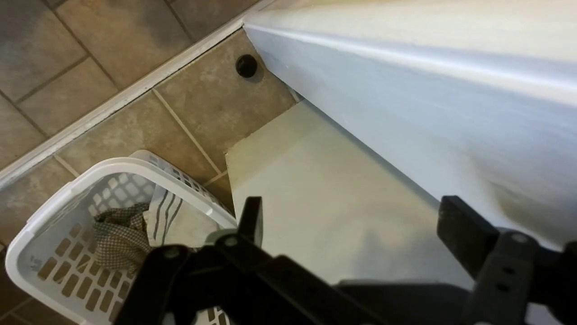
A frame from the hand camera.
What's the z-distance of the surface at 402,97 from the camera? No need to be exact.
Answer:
Roughly 19 centimetres from the viewpoint.
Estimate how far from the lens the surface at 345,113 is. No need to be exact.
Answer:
Looks like 35 centimetres.
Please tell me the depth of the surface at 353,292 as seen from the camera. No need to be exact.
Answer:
Depth: 9 centimetres.
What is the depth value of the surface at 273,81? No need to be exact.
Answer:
It's 91 centimetres away.
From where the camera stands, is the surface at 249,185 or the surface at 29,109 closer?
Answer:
Pretty sure it's the surface at 249,185.
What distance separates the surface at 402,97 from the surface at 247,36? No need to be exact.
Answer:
I'd say 73 centimetres.
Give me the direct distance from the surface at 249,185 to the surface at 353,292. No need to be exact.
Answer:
I'd say 62 centimetres.
